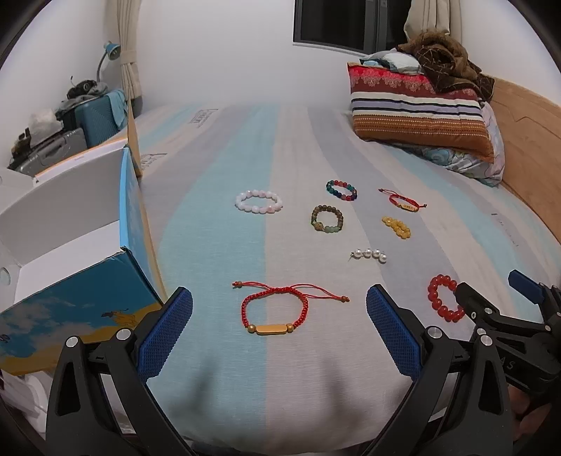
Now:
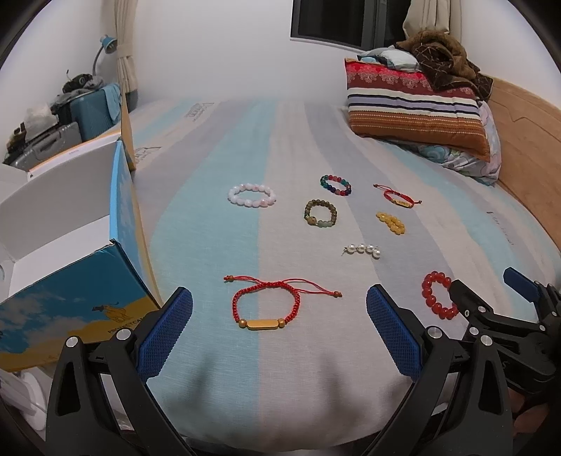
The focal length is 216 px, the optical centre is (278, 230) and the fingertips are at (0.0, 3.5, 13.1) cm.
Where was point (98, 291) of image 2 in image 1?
[108, 297]
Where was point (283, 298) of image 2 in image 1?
[291, 303]
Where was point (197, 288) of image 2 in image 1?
[202, 294]
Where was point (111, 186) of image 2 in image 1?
[120, 192]
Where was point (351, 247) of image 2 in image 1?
[358, 252]
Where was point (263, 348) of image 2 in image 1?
[270, 353]
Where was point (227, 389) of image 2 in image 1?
[233, 393]
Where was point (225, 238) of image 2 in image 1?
[232, 244]
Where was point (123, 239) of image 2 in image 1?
[134, 246]
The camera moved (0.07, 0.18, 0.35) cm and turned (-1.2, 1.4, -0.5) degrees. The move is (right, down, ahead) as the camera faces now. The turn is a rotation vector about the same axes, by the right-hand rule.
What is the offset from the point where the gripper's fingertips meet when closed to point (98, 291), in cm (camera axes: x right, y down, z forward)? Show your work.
Same point in image 1: (108, 297)
Lens distortion: too large to triangulate
Estimated depth ≈ 11.4 cm
Right of the camera ≈ -13.4 cm
Down from the camera ≈ 4.5 cm
Offset = (right, down, depth) − fingertips = (-13.4, 4.5, 11.4) − (0.0, 3.5, 13.1) = (-13.4, 1.0, -1.7) cm
Would closing now pinch that exact spot? no
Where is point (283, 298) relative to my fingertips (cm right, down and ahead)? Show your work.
Same point in image 1: (291, 303)
Lens distortion: small
Corrected for the turn = (291, 303) rotated by (1.2, -1.4, 0.5) degrees = (285, 298)
Shift in x = 285 − 283 = 2 px, too small to triangulate
Estimated depth ≈ 21.5 cm
Right of the camera ≈ 0.4 cm
Down from the camera ≈ 7.0 cm
Offset = (right, down, depth) − fingertips = (0.4, 7.0, 21.5) − (0.0, 3.5, 13.1) = (0.4, 3.5, 8.4) cm
Would closing now pinch that exact spot? no
